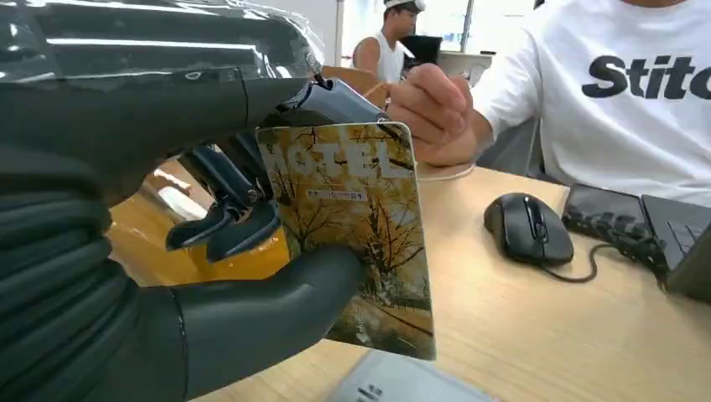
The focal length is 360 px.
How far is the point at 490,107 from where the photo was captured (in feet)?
2.02

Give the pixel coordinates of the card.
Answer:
[356, 235]

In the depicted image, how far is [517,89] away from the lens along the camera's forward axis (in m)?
0.62
